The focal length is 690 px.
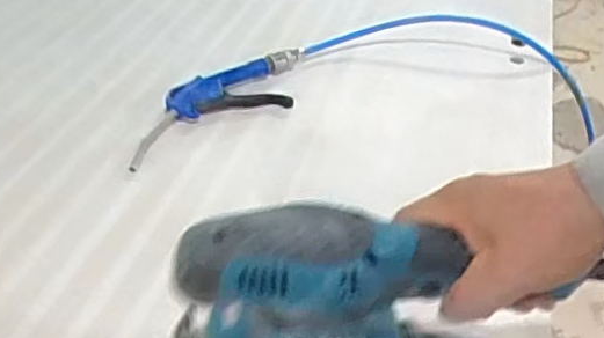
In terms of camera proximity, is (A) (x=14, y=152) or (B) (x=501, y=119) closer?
(A) (x=14, y=152)

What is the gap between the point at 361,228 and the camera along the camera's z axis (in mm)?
402

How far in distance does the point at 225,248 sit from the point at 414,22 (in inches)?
23.68

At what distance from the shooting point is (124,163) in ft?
2.230

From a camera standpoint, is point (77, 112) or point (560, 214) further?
point (77, 112)

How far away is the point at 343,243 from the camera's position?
39.0 centimetres

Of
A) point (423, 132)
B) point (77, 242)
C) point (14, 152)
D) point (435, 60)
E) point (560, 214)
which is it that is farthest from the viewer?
point (435, 60)

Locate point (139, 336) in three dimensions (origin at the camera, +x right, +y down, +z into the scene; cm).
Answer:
(-12.6, 13.0, 52.9)

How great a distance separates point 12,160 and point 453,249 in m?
0.478

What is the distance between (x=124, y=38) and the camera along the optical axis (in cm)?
102.1

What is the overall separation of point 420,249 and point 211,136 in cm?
38.9

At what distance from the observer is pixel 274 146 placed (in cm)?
75.0

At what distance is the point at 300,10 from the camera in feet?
3.956

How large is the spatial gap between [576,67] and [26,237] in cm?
258.3

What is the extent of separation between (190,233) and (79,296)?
0.202 meters

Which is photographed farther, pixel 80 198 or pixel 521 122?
pixel 521 122

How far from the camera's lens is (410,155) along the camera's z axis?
0.779m

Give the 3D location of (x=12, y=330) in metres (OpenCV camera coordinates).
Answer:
(-0.222, 0.124, 0.519)

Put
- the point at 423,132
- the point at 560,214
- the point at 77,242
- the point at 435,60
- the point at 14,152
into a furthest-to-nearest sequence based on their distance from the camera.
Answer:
1. the point at 435,60
2. the point at 423,132
3. the point at 14,152
4. the point at 77,242
5. the point at 560,214

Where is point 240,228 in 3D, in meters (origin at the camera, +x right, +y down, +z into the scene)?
(-0.035, 0.034, 0.397)

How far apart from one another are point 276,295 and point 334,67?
20.19 inches

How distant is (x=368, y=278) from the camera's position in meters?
0.386

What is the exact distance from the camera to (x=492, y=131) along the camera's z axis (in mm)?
804
